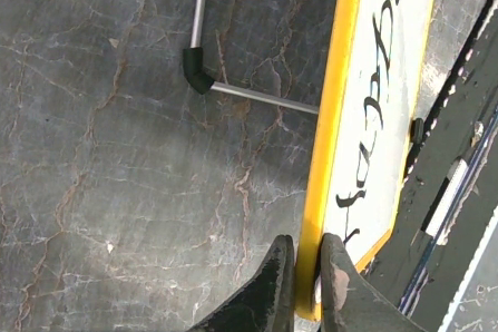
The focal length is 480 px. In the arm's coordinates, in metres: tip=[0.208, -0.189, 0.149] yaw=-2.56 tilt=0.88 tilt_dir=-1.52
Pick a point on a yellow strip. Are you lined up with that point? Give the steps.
Yellow strip: pixel (314, 194)
Spot straight below the gripper: (173, 185)
Gap right in the image ≈ -0.007 m (measured in the arm's xy plane; from this camera angle, the point appears right of the landing spot)
Gap up in the image ≈ 0.019 m
Image right, in the arm's axes = (cos(yaw), sin(yaw)) = (cos(-2.56), sin(-2.56)) = (-0.836, -0.549)
Image up, in the arm's axes = (-sin(yaw), cos(yaw)) = (0.549, -0.836)
Move = gap right × image right + gap up × image up = -0.007 × (-0.836, -0.549) + 0.019 × (0.549, -0.836) = (0.016, -0.012) m
Target = tip + move = (0.208, -0.189) + (0.016, -0.012) = (0.224, -0.201) m
Length of the move = √(0.016² + (-0.012)²) = 0.02000 m
Lined up (within 0.02 m)? 0.02000 ≥ 0.02, so no
